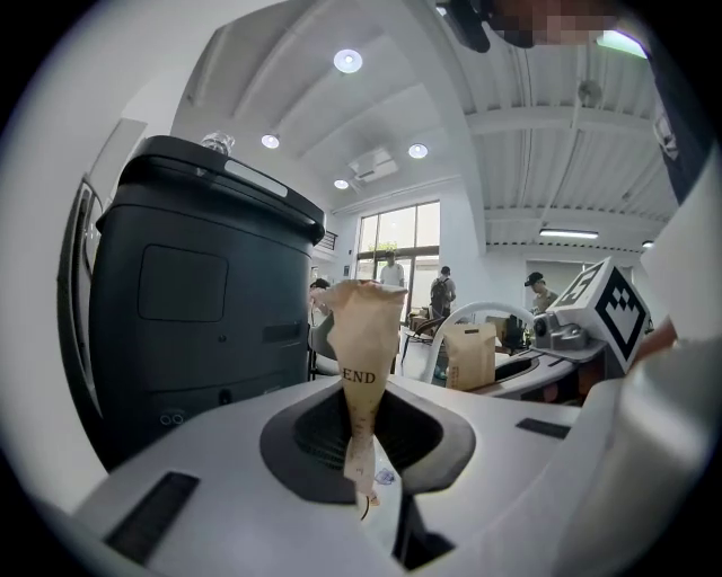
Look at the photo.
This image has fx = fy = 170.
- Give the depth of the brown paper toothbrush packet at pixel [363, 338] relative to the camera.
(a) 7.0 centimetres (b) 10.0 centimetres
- a
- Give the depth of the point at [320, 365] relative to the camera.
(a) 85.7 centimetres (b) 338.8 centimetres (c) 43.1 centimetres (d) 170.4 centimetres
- a
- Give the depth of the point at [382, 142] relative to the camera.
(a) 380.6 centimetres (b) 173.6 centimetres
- a
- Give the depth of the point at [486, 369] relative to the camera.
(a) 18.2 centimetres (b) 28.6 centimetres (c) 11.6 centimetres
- c
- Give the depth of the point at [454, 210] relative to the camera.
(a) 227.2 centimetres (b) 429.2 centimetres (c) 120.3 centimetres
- b
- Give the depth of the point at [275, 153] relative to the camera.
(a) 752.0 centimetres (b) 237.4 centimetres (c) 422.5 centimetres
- c
